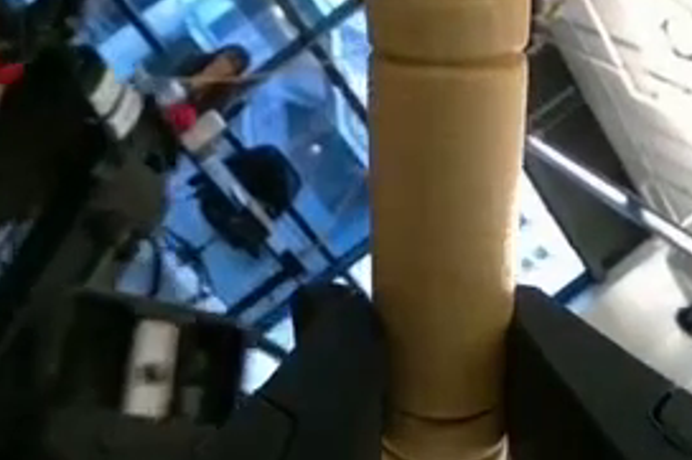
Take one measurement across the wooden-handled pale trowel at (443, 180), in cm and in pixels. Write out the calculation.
Physical size ≈ 1.6 cm
Edges: (371, 179), (518, 182)
Size in the image = √((518 − 371)² + (182 − 179)²) = 147 px
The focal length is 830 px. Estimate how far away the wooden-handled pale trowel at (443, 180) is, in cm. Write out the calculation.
Distance = focal length × physical size / size in the image = 830 × 1.6 / 147 = 9.0 cm
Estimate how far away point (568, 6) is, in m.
4.949
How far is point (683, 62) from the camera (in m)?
4.328
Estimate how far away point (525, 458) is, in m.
0.087
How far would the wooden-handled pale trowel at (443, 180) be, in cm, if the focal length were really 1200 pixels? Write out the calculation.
Distance = focal length × physical size / size in the image = 1200 × 1.6 / 147 = 13.1 cm
